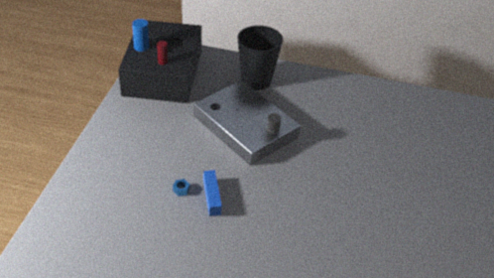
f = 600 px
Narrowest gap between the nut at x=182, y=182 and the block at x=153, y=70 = 21.1 cm
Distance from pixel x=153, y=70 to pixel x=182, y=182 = 24.7 cm
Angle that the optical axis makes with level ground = 44 degrees
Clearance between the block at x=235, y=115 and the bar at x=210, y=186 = 7.0 cm
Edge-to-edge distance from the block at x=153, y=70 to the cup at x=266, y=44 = 8.6 cm
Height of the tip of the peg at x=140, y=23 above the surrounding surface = 5.6 cm
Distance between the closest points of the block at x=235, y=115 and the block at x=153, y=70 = 3.6 cm
